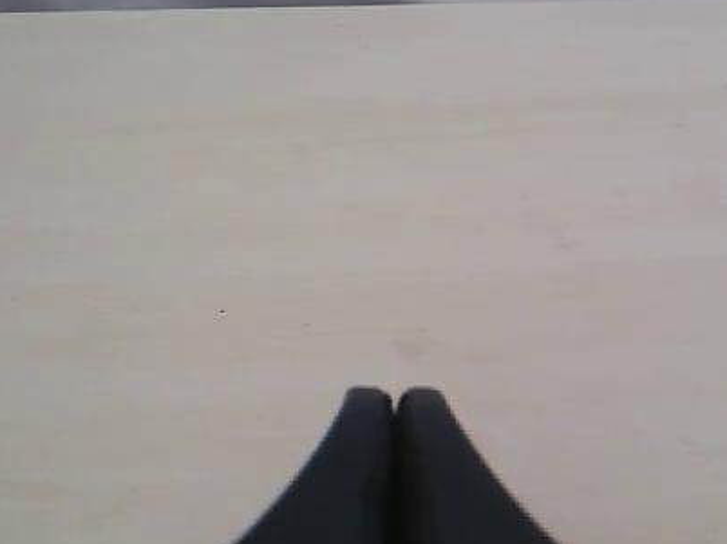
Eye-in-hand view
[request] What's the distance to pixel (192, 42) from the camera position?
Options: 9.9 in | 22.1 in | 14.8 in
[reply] 22.1 in
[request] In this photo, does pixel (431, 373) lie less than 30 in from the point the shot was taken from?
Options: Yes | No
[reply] Yes
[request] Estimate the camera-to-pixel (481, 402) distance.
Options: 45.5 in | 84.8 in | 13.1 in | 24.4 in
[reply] 13.1 in
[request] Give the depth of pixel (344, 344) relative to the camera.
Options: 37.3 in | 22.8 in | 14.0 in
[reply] 14.0 in
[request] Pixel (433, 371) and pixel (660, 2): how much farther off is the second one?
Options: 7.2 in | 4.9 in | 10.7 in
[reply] 10.7 in
